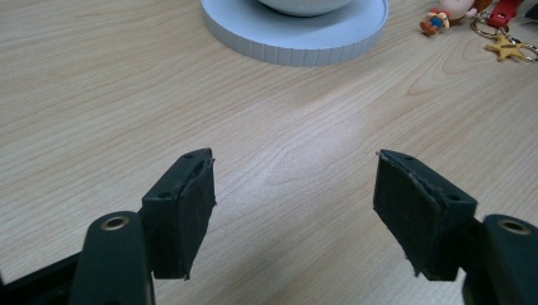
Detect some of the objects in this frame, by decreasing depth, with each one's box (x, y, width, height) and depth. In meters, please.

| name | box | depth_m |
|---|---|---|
| gold star keychain | [485, 32, 53, 30] | 0.240 |
| light blue round tray | [202, 0, 186, 66] | 0.217 |

